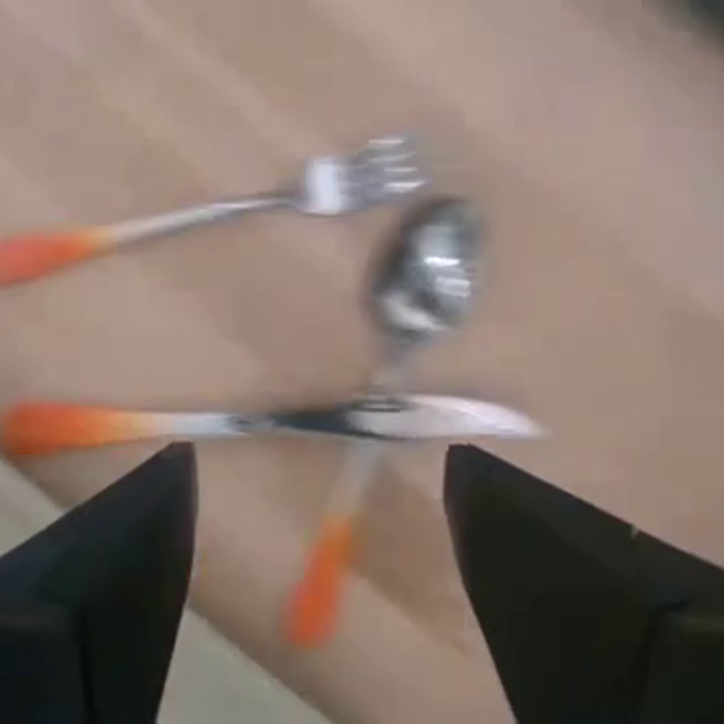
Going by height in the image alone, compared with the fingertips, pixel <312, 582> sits lower.
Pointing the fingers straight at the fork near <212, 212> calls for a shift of 1.5 inches to the left and 0.6 inches up.
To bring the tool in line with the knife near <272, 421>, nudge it left.
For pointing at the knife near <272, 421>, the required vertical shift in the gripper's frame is down.
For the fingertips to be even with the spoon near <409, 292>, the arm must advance 6.9 inches.
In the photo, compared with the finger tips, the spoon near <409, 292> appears higher.
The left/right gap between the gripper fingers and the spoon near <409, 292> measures 1.9 inches to the right.
